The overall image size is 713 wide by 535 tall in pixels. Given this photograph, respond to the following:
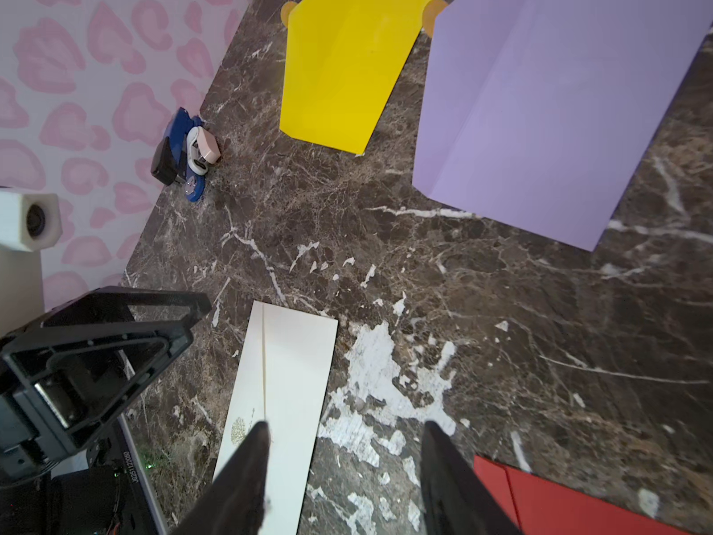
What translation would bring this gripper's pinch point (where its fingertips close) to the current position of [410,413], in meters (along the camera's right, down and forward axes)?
(0.042, 0.044, 0.117)

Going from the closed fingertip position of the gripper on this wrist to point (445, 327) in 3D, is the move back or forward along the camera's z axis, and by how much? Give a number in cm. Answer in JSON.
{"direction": "forward", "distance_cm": 11.9}

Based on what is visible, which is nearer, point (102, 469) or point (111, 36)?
point (102, 469)

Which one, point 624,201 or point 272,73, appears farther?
point 272,73

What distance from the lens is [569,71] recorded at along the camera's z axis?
212mm

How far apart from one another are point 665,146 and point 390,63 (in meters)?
0.222

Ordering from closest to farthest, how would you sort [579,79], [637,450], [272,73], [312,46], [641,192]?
[637,450] < [641,192] < [579,79] < [312,46] < [272,73]

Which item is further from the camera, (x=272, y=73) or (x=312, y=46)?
(x=272, y=73)

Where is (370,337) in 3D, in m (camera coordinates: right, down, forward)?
(0.010, 0.052, 0.240)

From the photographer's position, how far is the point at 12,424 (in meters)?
0.141

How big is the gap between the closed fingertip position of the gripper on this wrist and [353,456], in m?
0.153

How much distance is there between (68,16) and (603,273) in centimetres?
64.8

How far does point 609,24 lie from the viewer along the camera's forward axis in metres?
0.207

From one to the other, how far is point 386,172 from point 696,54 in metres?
0.193

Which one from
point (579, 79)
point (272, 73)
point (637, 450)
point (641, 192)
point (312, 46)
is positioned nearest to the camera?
point (637, 450)

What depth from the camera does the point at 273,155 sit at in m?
0.360

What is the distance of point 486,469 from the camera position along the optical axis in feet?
0.593

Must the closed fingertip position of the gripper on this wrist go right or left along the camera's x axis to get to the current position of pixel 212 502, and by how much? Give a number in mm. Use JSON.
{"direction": "left", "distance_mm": 27}

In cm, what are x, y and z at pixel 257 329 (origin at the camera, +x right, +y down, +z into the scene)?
(-10.2, 5.9, 30.4)

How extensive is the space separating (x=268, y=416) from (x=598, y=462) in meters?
0.238

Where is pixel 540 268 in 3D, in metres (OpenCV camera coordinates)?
(0.115, 0.000, 0.194)

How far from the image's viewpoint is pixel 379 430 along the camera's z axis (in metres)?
0.219

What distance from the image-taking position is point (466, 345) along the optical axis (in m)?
0.205

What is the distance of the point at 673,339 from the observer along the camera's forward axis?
15.8 cm

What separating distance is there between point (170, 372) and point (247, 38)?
0.473 metres

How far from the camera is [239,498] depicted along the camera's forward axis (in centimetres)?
7.0

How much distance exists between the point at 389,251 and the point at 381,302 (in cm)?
4.0
